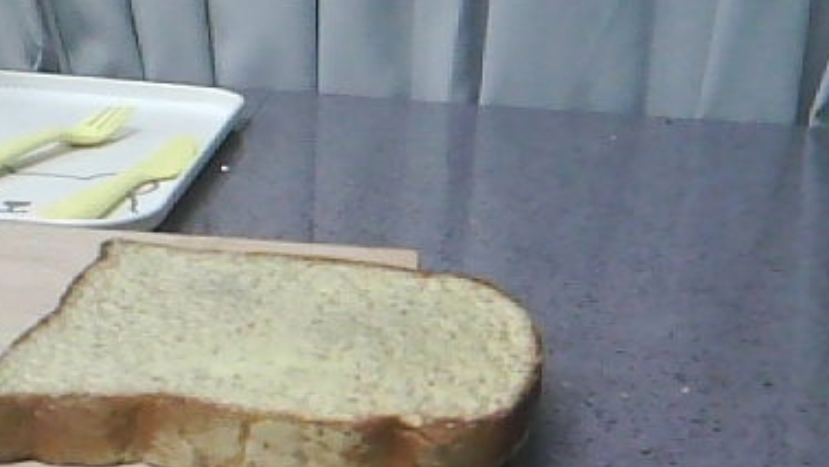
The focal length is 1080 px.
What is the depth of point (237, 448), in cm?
26.2
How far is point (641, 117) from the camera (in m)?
0.736
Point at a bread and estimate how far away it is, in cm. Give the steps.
Pixel: (262, 365)
Edge pixels: (10, 344), (541, 384)
Size in pixels = sqrt((541 - 10)**2 + (384 - 344)**2) = 533 px
Real size ~ 14.1 cm
Depth = focal length * real size / size in pixels = 1080 * 14.1 / 533 = 28.6 cm
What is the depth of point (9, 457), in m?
0.266
